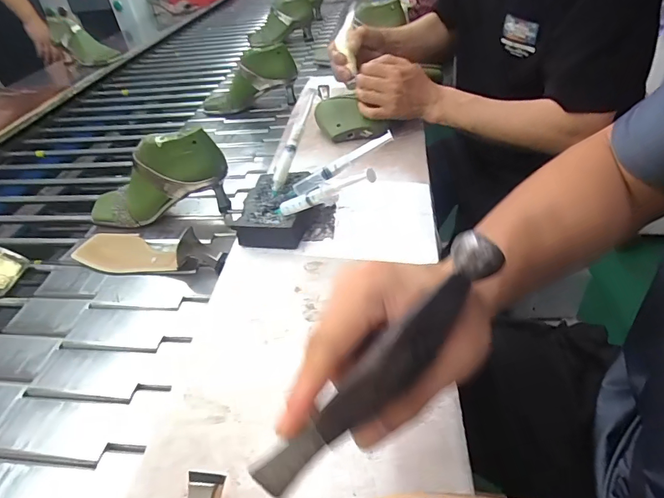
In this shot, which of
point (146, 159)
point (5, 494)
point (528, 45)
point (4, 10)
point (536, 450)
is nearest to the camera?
point (5, 494)

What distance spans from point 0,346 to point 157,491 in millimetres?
347

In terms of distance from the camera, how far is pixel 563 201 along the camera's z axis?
1.064ft

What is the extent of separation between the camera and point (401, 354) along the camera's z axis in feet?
0.628

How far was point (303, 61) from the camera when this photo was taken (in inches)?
52.03

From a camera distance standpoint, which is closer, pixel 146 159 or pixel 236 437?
pixel 236 437

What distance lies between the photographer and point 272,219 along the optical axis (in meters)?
0.514

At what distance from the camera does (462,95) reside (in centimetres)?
69.5

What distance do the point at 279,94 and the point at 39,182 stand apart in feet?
1.801

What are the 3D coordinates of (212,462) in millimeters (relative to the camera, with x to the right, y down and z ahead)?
(-92, 165, 323)

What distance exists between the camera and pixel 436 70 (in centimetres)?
75.7

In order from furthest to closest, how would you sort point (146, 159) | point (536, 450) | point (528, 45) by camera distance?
point (528, 45) > point (146, 159) > point (536, 450)

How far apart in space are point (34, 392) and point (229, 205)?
37.7 cm

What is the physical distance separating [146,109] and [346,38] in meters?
0.684

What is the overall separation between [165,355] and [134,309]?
0.101 m

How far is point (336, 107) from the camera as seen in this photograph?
715 mm

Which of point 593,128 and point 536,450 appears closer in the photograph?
point 536,450

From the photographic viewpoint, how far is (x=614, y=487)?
348mm

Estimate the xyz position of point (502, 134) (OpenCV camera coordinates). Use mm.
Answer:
(278, -187, 685)

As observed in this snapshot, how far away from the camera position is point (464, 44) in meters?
0.837

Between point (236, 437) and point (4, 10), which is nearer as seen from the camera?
point (236, 437)

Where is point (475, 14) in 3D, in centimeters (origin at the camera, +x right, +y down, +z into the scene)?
(27.8, -45.4, 81.2)

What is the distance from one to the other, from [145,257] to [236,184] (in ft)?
0.798
